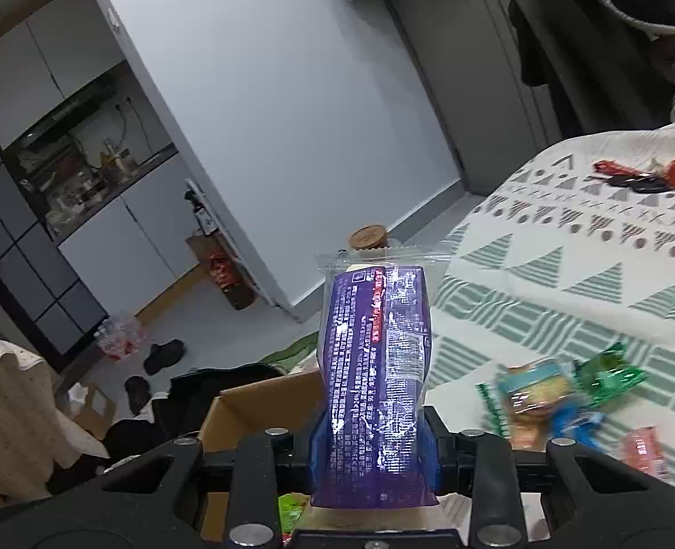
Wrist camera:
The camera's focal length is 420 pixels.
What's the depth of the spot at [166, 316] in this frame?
2.24 m
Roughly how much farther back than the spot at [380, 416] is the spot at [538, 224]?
0.38 m
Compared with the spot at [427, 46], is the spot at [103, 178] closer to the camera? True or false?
False
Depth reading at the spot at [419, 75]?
1.51 m
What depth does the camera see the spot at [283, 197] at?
1.39 m
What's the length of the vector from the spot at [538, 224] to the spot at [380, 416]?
0.46 m
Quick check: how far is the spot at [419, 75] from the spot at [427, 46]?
0.14 m
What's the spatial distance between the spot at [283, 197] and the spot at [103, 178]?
1.55 m
